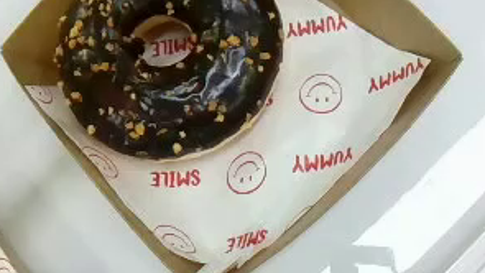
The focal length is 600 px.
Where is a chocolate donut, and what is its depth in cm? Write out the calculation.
Location: (178, 109)
Edges: (62, 75), (280, 20)
Apparent span = sqrt((280 - 62)^2 + (75 - 20)^2) = 225 px
True span ≈ 8.9 cm
Depth = focal length * true span / apparent span = 600 * 8.9 / 225 = 23.7 cm
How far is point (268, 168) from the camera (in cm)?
23.3
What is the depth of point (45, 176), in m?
0.27
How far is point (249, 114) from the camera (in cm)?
22.5
